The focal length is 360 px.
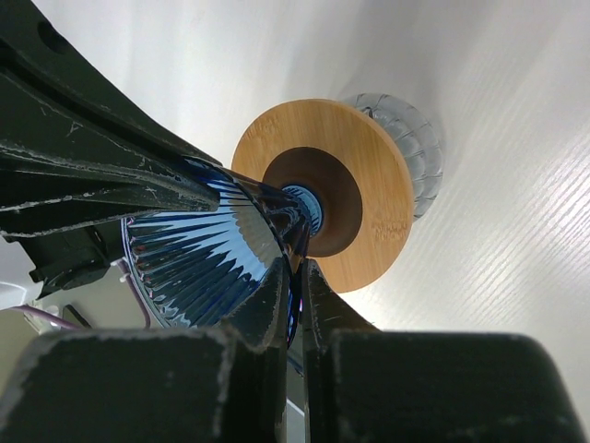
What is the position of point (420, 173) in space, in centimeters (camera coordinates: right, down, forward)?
(8.5, -3.6, 25.2)

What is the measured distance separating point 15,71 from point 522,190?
0.899 feet

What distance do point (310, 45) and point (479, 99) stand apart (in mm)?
139

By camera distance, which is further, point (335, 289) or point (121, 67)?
point (121, 67)

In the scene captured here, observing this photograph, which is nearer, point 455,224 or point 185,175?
point 185,175

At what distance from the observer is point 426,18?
244 millimetres

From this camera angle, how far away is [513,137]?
238 mm

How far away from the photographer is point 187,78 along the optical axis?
0.374 metres

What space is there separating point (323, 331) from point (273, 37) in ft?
0.979

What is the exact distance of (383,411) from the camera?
0.096ft

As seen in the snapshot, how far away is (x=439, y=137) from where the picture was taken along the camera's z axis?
0.263 meters

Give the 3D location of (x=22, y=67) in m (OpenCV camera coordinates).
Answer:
(-0.074, -0.042, 0.096)

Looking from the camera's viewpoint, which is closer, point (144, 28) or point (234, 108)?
point (234, 108)

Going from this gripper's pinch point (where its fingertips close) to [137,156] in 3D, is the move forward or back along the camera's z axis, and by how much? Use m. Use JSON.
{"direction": "back", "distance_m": 0.022}

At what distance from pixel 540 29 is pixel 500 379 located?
0.259m

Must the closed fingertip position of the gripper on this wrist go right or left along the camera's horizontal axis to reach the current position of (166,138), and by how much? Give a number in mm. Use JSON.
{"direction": "left", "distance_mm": 50}

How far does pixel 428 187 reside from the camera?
273 mm

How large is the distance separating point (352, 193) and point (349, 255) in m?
0.038

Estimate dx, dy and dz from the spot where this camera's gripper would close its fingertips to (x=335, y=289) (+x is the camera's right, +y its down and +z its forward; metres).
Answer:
(0.024, 0.025, 0.080)

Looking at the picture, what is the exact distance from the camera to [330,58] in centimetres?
28.8

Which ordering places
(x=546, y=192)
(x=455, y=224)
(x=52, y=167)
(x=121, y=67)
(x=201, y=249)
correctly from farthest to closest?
(x=121, y=67) > (x=455, y=224) > (x=546, y=192) > (x=201, y=249) > (x=52, y=167)

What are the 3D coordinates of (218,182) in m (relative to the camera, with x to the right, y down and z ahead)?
(-0.034, -0.018, 0.152)

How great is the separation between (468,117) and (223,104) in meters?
0.227

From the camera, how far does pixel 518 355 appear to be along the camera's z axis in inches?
1.26

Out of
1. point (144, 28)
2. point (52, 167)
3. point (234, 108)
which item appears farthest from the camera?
point (144, 28)

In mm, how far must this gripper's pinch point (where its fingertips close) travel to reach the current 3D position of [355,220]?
71

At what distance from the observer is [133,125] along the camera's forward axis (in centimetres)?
12.7
